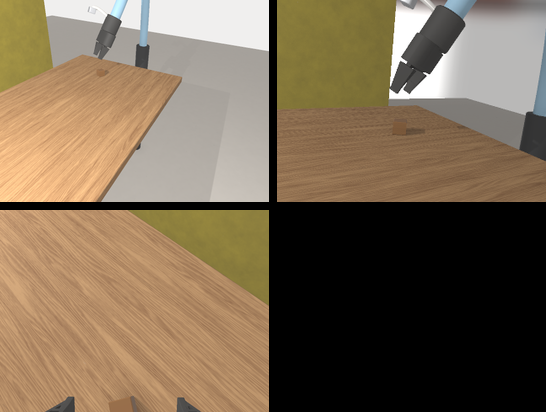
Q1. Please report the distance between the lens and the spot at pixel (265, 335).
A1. ~0.260 metres

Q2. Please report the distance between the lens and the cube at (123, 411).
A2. ~0.223 metres

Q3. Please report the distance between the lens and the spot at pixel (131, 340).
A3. ~0.287 metres

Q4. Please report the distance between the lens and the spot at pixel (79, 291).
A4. ~0.337 metres

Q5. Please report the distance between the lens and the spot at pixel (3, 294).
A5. ~0.359 metres

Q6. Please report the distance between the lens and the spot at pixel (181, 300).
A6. ~0.301 metres

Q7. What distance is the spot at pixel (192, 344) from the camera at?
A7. ~0.271 metres

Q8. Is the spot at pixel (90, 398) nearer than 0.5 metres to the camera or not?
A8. Yes

